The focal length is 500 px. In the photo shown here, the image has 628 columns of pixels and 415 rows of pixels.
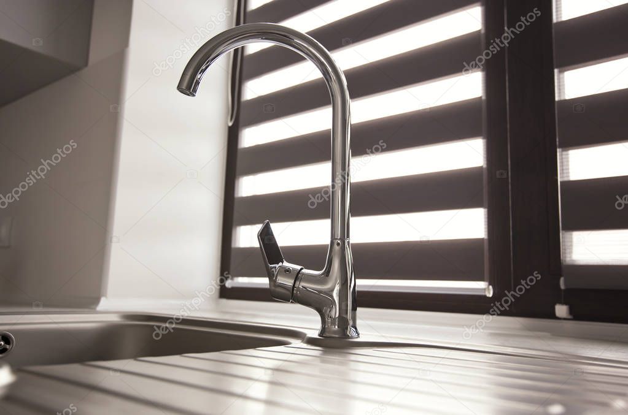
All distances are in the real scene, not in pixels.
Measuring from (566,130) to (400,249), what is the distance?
1.36ft

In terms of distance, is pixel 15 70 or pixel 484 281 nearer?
pixel 484 281

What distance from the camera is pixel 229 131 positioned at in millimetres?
1623

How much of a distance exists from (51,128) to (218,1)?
0.67m

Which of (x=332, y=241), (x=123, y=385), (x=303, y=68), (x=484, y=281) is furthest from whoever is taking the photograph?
(x=303, y=68)

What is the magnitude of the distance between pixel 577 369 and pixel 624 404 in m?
0.16

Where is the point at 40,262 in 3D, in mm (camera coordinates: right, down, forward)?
(-832, 166, 1532)

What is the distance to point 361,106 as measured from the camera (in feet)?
4.15

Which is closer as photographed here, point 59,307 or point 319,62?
point 319,62

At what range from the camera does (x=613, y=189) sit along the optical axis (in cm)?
86

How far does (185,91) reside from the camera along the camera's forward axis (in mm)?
741

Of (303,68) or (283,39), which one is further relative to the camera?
(303,68)

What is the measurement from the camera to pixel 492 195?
3.32 ft

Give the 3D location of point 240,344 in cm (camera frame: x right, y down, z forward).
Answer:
(-13, 24, 89)

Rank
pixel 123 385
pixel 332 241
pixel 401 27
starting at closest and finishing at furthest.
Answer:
pixel 123 385, pixel 332 241, pixel 401 27

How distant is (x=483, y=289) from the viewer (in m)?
1.02

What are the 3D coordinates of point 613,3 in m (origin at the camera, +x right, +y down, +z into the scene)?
(0.54, -0.37, 0.92)

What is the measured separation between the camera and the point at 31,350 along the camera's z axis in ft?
2.99

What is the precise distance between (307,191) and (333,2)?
535mm

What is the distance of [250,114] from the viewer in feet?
5.13

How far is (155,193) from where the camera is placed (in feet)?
4.61

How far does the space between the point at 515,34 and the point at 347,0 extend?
51 cm

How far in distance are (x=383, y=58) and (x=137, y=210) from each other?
2.49 ft
